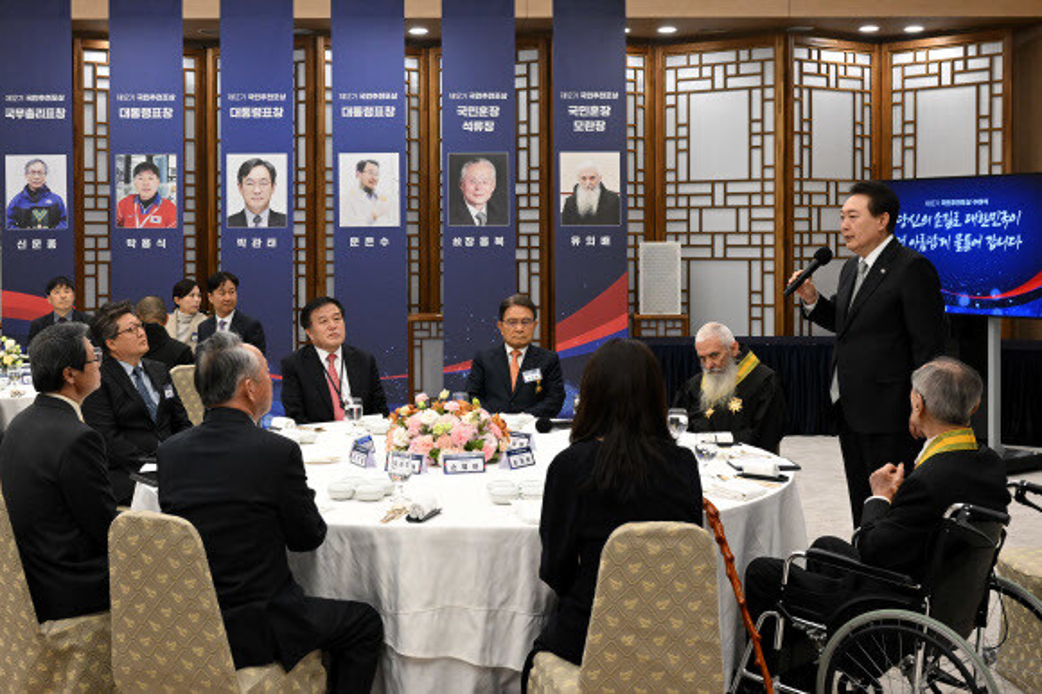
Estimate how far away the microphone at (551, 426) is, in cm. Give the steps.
Edge pixels: (535, 425), (572, 425)
True span parallel to the image plane ≈ 15.2 cm
Apparent span = 572 - 535 = 37 px
Focal length ≈ 1050 px
Distance from the camera = focal length · true span / apparent span = 1050 · 15.2 / 37 = 431.4 cm
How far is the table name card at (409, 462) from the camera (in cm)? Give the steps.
Edge pixels: (386, 461), (427, 465)
True span parallel to the image plane ≈ 13.3 cm
Apparent span = √((427 - 386)² + (465 - 461)²) = 41 px
Distance from the camera = focal length · true span / apparent span = 1050 · 13.3 / 41 = 340.6 cm
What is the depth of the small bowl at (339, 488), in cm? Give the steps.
Edge pixels: (327, 489), (355, 489)
True span parallel to the image plane ≈ 8.4 cm
Apparent span = 355 - 327 = 28 px
Distance from the camera = focal length · true span / apparent span = 1050 · 8.4 / 28 = 315.0 cm
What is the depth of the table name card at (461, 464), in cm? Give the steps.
Edge pixels: (442, 464), (486, 462)
True span parallel to the image plane ≈ 14.5 cm
Apparent span = √((486 - 442)² + (464 - 462)²) = 44 px
Distance from the camera = focal length · true span / apparent span = 1050 · 14.5 / 44 = 346.0 cm
